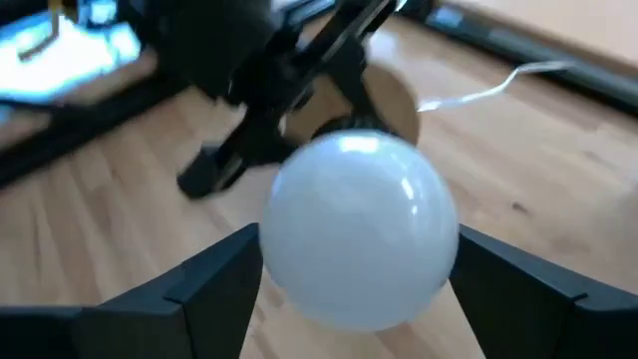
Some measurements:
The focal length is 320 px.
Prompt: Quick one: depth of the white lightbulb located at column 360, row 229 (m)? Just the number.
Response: 0.085

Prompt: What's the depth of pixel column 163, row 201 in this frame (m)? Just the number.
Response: 0.406

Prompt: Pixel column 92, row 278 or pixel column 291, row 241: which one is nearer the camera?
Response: pixel column 291, row 241

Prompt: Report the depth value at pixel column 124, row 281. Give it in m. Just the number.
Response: 0.347

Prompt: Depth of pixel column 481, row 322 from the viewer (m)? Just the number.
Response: 0.084

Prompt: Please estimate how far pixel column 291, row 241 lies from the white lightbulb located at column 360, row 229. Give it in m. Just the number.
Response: 0.019

